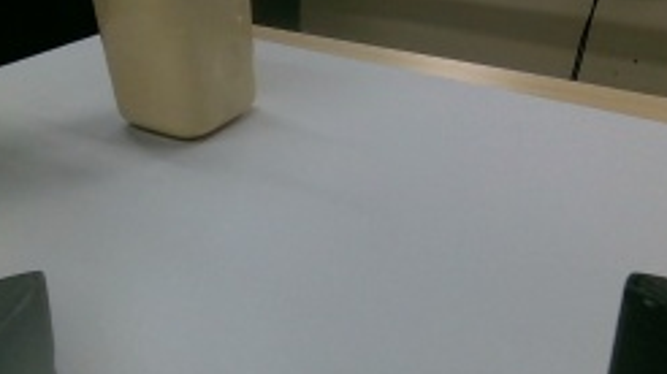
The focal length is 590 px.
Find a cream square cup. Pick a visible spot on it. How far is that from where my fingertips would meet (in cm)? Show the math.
Where the fingertips would meet: pixel (324, 288), depth: about 11.2 cm
Cream square cup: pixel (172, 4), depth: about 34.7 cm
Ahead = object depth - fingertip depth = 34.7 - 11.2 = 23.5 cm
Right of the fingertips: about -7.1 cm
Down from the fingertips: about -15.4 cm
Total distance = sqrt(ahead^2 + right^2 + down^2) = sqrt(23.5^2 + (-7.1)^2 + (-15.4)^2) = 29.0 cm
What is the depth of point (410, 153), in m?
0.37
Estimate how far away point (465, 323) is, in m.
0.25
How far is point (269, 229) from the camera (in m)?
0.31
